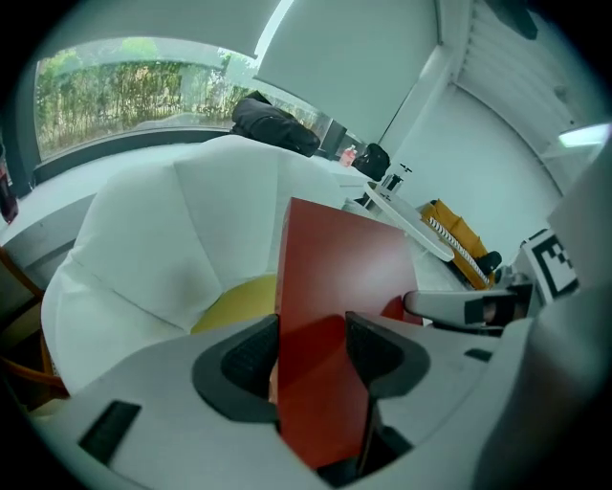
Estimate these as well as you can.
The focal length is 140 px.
how far away is the red book at pixel [335, 316] from the camera in this shot
Options: 2.2 inches | 6.8 inches | 11.9 inches | 3.9 inches
3.9 inches
how far away is the point at [422, 278] from the camera in this shot
Options: 49.6 inches | 107.6 inches
49.6 inches
how far away is the point at [303, 279] from the camera in this shot
Options: 7.3 inches | 4.1 inches
4.1 inches
how far away is the point at [355, 232] from the camera in this shot
Options: 5.2 inches | 9.1 inches
5.2 inches
